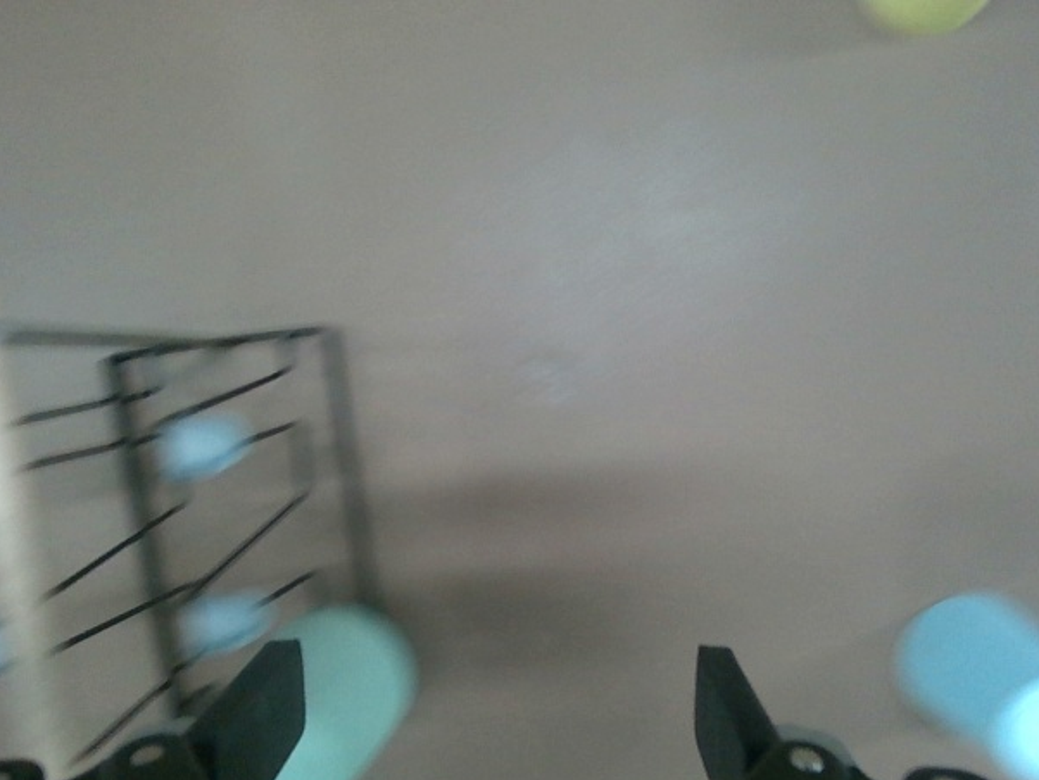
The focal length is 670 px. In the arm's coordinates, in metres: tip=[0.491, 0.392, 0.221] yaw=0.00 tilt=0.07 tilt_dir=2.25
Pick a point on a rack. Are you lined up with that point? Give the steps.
Rack: pixel (201, 501)
Spot straight below the gripper: (543, 493)
Offset right in the picture ≈ -0.203 m
Offset up in the picture ≈ -0.002 m
Picture right, in the arm's axes = (cos(yaw), sin(yaw)) = (cos(0.00), sin(0.00)) = (1.000, 0.000)
Picture up, in the arm's axes = (-sin(yaw), cos(yaw)) = (0.000, 1.000)
Move = offset right · picture right + offset up · picture up = -0.203 · (1.000, 0.000) + (-0.002) · (0.000, 1.000) = (-0.203, -0.002) m
Target = tip + move = (0.491, 0.392) + (-0.203, -0.002) = (0.288, 0.390) m
Distance to move = √((-0.203)² + (-0.002)²) = 0.203 m
Lined up (within 0.02 m)? 0.203 ≥ 0.02, so no
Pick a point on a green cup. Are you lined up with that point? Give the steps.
Green cup: pixel (339, 708)
Spot straight below the gripper: (543, 493)
Offset right in the picture ≈ -0.097 m
Offset up in the picture ≈ -0.089 m
Picture right, in the arm's axes = (cos(yaw), sin(yaw)) = (cos(0.00), sin(0.00)) = (1.000, 0.000)
Picture up, in the arm's axes = (-sin(yaw), cos(yaw)) = (0.000, 1.000)
Move = offset right · picture right + offset up · picture up = -0.097 · (1.000, 0.000) + (-0.089) · (0.000, 1.000) = (-0.097, -0.089) m
Target = tip + move = (0.491, 0.392) + (-0.097, -0.089) = (0.394, 0.303) m
Distance to move = √((-0.097)² + (-0.089)²) = 0.132 m
Lined up (within 0.02 m)? 0.132 ≥ 0.02, so no
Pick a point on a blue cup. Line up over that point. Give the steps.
Blue cup: pixel (1003, 692)
Spot straight below the gripper: (543, 493)
Offset right in the picture ≈ 0.223 m
Offset up in the picture ≈ -0.087 m
Picture right, in the arm's axes = (cos(yaw), sin(yaw)) = (cos(0.00), sin(0.00)) = (1.000, 0.000)
Picture up, in the arm's axes = (-sin(yaw), cos(yaw)) = (0.000, 1.000)
Move = offset right · picture right + offset up · picture up = 0.223 · (1.000, 0.000) + (-0.087) · (0.000, 1.000) = (0.223, -0.087) m
Target = tip + move = (0.491, 0.392) + (0.223, -0.087) = (0.714, 0.305) m
Distance to move = √(0.223² + (-0.087)²) = 0.239 m
Lined up before moving (within 0.02 m)? 0.239 ≥ 0.02, so no
